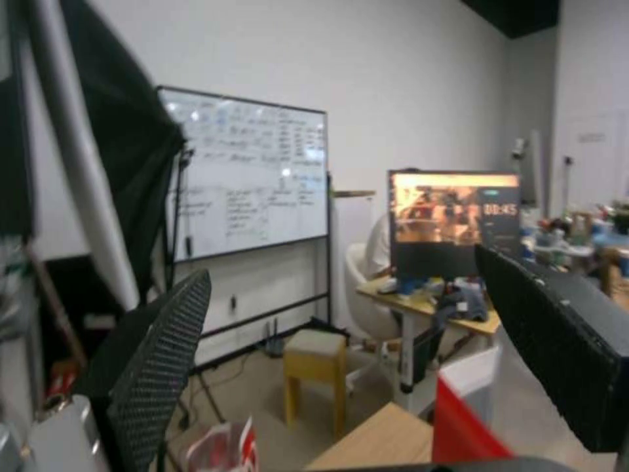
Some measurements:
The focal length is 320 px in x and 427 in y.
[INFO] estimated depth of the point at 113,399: 7 centimetres
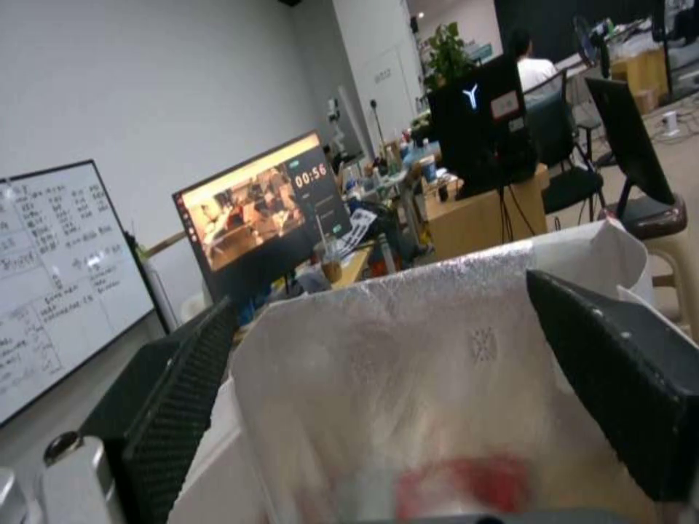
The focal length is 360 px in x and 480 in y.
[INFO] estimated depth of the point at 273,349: 33 centimetres
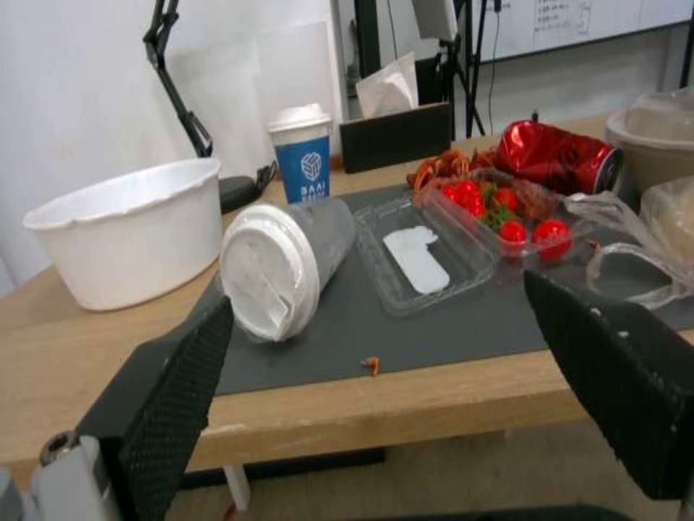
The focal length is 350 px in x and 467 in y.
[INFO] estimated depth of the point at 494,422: 22 centimetres
